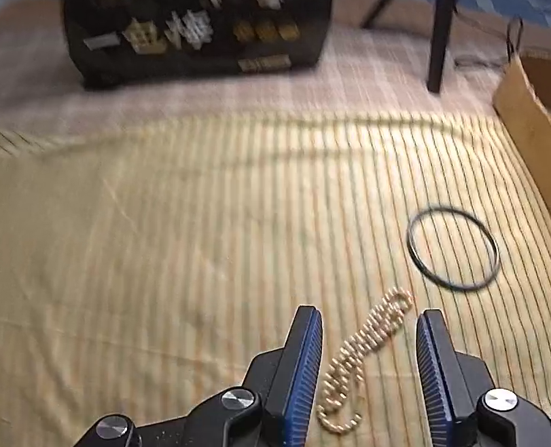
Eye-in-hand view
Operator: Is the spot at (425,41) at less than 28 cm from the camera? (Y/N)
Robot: N
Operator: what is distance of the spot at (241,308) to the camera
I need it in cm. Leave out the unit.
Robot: 24.1
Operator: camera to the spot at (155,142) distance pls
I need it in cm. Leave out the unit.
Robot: 30.9
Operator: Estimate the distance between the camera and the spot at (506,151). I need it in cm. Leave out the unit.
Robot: 33.0
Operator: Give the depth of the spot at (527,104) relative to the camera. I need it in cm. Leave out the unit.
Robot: 29.9
